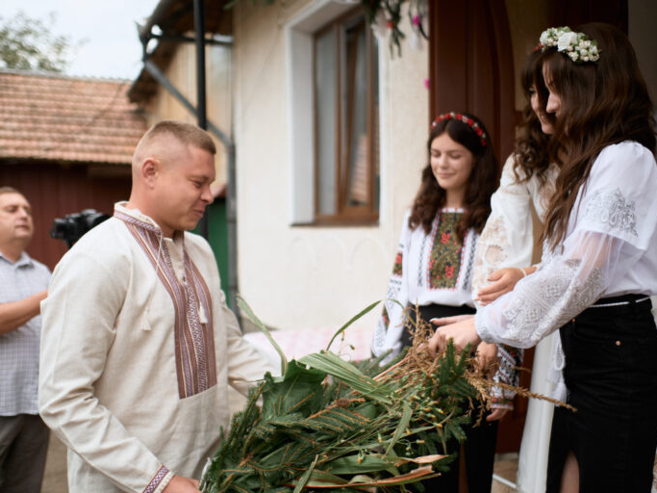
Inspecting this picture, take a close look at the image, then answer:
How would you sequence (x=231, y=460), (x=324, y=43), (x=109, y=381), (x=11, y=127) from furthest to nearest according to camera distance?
(x=11, y=127) > (x=324, y=43) > (x=109, y=381) > (x=231, y=460)

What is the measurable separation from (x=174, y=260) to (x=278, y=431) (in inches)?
27.2

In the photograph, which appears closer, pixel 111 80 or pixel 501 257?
pixel 501 257

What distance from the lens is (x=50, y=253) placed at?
37.1 ft

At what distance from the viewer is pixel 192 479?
1.58 meters

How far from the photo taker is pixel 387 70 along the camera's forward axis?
186 inches

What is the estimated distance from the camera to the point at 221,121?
8.97 metres

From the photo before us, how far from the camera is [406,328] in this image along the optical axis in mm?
2527

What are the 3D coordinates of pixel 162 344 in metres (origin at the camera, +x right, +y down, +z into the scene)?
(-0.46, 0.27, 1.63)

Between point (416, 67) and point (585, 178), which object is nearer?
point (585, 178)

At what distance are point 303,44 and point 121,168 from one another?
20.4ft

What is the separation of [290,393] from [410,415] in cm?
29

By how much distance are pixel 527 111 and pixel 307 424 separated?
4.69 feet

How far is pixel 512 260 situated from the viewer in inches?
80.4

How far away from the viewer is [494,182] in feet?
8.75

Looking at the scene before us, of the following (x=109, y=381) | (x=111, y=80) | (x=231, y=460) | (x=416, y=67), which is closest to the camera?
(x=231, y=460)

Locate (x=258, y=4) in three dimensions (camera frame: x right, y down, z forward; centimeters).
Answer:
(-87, -301, 734)

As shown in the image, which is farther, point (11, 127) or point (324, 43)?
point (11, 127)

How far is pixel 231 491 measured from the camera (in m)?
1.26

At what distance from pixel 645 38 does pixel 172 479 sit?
349 centimetres

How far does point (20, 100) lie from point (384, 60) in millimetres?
10183

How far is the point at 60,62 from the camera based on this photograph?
82.8 feet

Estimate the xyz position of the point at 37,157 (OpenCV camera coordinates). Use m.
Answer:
(-5.13, -1.57, 10.47)
